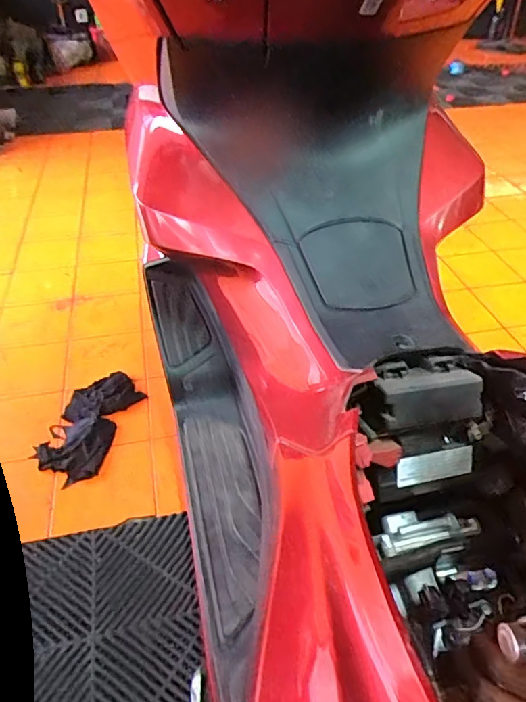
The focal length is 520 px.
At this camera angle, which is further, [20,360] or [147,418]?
[20,360]

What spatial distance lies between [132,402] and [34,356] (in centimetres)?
36.9

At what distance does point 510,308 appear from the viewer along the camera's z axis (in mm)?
1584

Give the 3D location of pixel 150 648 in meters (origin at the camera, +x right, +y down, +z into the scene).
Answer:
(-0.185, 0.488, 0.847)

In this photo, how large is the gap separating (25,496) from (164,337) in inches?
19.13

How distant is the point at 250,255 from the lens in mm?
612

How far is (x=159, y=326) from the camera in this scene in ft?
2.857

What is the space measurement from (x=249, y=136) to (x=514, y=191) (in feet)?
6.988

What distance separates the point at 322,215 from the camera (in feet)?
2.018

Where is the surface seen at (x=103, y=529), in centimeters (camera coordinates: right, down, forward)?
(-30.8, 34.5, 99.5)

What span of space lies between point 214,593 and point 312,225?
1.459ft

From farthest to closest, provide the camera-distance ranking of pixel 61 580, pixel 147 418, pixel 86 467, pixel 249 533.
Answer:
pixel 147 418 > pixel 86 467 > pixel 61 580 > pixel 249 533

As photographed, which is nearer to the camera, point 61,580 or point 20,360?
point 61,580

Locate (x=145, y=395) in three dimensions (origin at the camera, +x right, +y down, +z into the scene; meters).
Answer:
(-0.291, 0.110, 1.281)

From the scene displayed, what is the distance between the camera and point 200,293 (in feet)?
2.865

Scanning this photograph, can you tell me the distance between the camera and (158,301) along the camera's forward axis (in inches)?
34.21

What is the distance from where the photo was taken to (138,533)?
0.985m

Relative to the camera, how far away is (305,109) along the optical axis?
2.021ft

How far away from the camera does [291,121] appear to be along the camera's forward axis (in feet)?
2.058

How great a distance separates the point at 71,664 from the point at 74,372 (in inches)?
28.90

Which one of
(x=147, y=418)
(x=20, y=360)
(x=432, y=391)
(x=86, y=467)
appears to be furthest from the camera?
(x=20, y=360)

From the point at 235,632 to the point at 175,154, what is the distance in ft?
1.838
